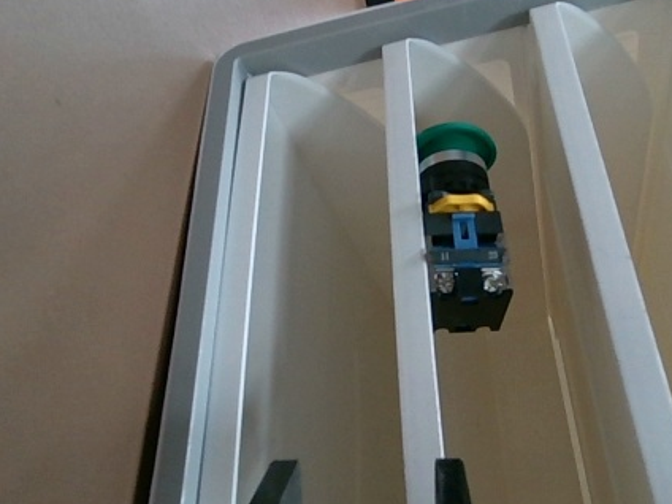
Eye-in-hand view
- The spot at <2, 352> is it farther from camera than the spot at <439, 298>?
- no
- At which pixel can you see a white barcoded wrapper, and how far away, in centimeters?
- no white barcoded wrapper in this image
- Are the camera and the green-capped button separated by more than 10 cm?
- yes
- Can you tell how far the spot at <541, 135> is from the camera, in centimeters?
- 27.7 cm
